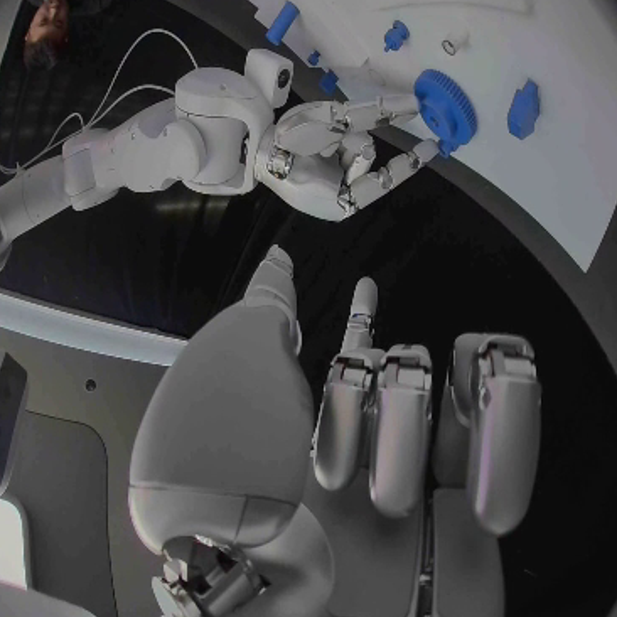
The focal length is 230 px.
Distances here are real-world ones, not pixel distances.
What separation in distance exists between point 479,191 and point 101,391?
1807 millimetres

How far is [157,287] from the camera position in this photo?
1208 millimetres

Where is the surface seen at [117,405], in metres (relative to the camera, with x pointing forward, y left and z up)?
(1.057, 1.185, -0.465)

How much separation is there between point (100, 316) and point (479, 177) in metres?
1.884

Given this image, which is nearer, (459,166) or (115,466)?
(459,166)

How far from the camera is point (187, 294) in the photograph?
1310 millimetres

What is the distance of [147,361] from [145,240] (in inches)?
28.05

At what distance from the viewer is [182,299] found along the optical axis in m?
1.319

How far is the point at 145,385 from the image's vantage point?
4.018ft

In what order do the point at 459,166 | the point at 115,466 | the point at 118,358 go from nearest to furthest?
the point at 459,166 → the point at 115,466 → the point at 118,358

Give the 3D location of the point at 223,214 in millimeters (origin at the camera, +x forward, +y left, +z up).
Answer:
(1097, 434, 391)

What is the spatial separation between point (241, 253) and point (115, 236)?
72.2cm

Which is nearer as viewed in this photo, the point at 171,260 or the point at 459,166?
the point at 459,166

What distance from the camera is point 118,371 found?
1.173m

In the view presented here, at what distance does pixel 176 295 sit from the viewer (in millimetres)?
1289

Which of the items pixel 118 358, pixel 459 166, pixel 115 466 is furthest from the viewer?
pixel 118 358

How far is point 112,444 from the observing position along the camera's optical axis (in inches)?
36.65

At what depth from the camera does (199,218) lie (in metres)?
1.065

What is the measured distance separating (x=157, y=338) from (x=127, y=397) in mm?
407

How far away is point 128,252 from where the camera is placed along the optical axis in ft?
3.333

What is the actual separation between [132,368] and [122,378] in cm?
9.3

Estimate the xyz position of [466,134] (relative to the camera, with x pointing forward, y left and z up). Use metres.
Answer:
(0.145, -0.131, 0.118)
